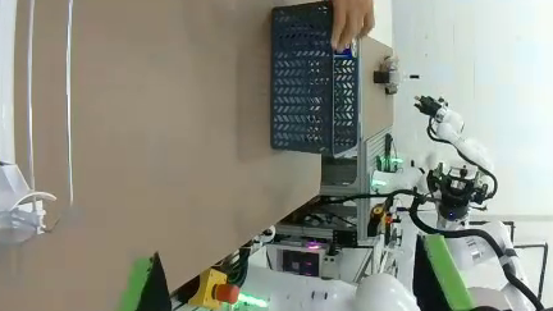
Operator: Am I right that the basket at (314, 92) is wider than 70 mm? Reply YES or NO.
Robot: YES.
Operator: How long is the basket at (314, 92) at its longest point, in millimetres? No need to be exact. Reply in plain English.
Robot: 274 mm, roughly.
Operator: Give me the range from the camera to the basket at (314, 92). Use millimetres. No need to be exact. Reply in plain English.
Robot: Depth: 832 mm.
